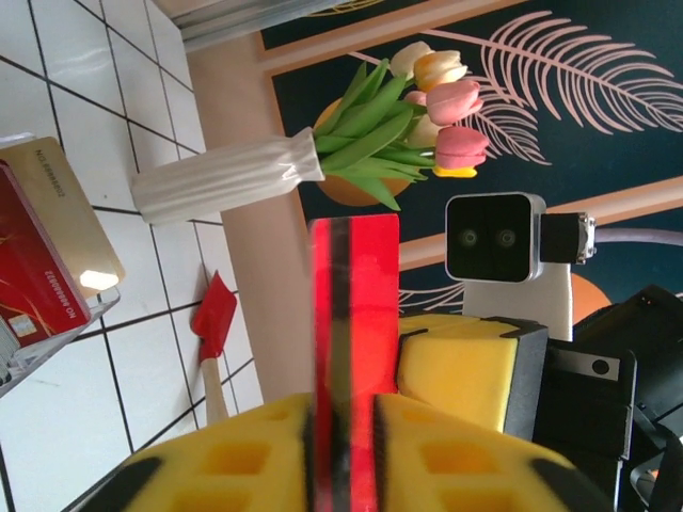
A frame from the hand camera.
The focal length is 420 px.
> distance from camera to point (122, 318), in centimetres? Reply in plain English.
Relative to the camera, point (122, 318) sits at a depth of 35.0 centimeters.
> If I'm looking through this camera, how far away is point (68, 272), in centimetres? Reply in plain English.
The z-distance from the camera to point (68, 272) is 20.8 centimeters.
> Where along the depth axis is point (237, 306), counting from the camera, in centimetres? Reply in plain English.
Looking through the camera, point (237, 306) is about 60.5 centimeters away.
> How far is point (261, 393) from where the picture was taken, in centimetres? Reply in plain English.
The image puts point (261, 393) at a depth of 66.7 centimeters.
> Can you tell how far point (559, 47) is from the camera, in centimetres? Reply in plain English.
The distance between the lens and point (559, 47) is 62.6 centimeters.
